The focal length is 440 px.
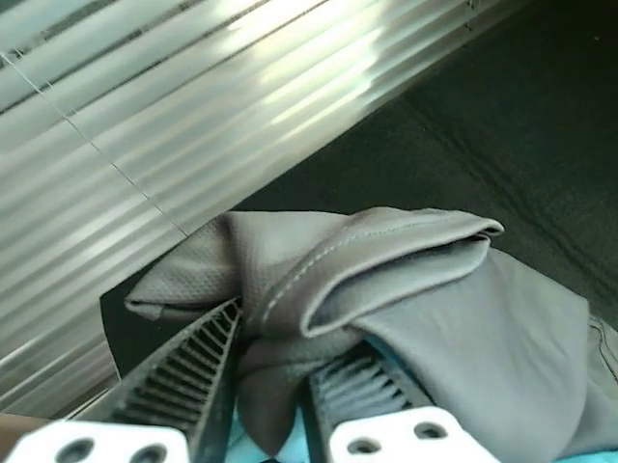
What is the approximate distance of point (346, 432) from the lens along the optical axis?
0.073 meters

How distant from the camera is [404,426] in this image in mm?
74

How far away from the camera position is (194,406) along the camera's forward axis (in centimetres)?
8.4

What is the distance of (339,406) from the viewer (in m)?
0.082

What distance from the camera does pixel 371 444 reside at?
0.073 metres

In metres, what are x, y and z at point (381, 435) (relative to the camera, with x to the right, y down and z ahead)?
(0.014, 0.035, 0.073)

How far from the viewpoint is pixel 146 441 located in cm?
7.0

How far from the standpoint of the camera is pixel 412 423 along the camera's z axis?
75 millimetres

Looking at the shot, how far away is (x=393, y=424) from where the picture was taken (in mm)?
75

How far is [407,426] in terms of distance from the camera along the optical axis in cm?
7.4
